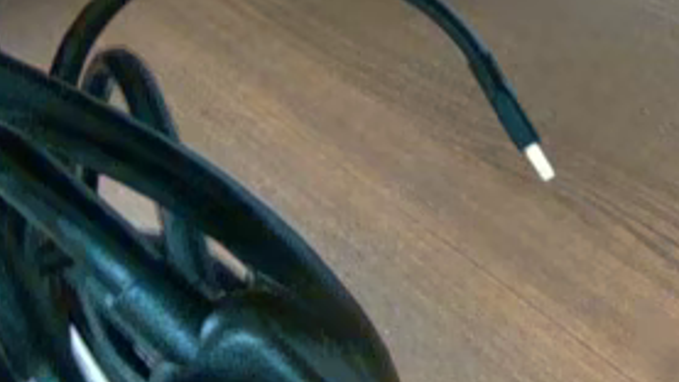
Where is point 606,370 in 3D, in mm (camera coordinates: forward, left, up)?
(433, -148, -100)

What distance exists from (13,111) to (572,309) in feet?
1.322

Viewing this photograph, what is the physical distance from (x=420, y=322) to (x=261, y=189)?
0.539 feet

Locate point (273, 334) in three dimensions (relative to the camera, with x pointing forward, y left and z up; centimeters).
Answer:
(9.1, 0.7, -1.5)

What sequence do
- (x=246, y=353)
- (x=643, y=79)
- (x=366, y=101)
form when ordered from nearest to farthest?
(x=246, y=353)
(x=643, y=79)
(x=366, y=101)

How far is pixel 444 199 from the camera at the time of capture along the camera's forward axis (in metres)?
0.530

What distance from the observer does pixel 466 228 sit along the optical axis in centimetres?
51.1

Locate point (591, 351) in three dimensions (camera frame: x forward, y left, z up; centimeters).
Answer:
(44.1, -14.2, -9.1)

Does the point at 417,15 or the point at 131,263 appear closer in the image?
the point at 131,263

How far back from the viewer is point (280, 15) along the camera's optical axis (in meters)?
0.685

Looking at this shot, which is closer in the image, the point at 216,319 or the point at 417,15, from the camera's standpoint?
the point at 216,319

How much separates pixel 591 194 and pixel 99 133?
43.2 centimetres

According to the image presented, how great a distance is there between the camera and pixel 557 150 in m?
0.518

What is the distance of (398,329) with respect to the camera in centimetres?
49.2

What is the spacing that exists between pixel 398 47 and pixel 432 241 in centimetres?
17.8

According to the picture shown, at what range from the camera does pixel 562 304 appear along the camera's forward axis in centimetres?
46.2

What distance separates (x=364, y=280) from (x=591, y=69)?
8.53 inches

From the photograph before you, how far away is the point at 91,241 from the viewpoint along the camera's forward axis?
0.106 m

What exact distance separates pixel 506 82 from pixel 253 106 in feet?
0.654

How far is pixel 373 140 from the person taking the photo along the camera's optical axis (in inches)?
22.71

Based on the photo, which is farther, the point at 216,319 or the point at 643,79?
the point at 643,79

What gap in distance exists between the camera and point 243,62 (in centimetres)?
66.8

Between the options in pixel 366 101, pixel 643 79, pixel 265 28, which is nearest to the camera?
pixel 643 79
